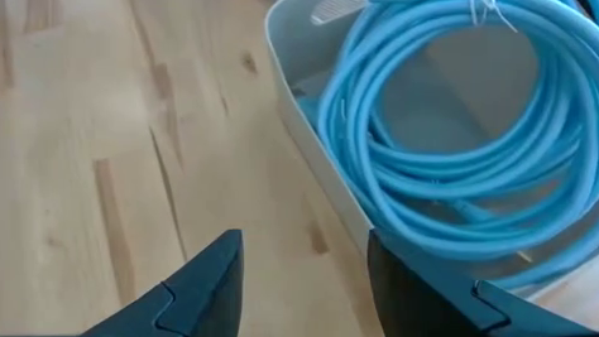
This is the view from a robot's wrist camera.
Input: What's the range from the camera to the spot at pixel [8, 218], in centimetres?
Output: ~25.4 centimetres
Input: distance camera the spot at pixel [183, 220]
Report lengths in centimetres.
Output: ~26.0 centimetres
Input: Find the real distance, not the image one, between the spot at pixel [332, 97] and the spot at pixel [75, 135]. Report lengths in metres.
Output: ~0.184 metres
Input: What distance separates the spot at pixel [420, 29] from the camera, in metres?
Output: ~0.207 metres
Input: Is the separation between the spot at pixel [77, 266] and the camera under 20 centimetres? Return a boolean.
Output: false
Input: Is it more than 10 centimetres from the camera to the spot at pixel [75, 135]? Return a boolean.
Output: true
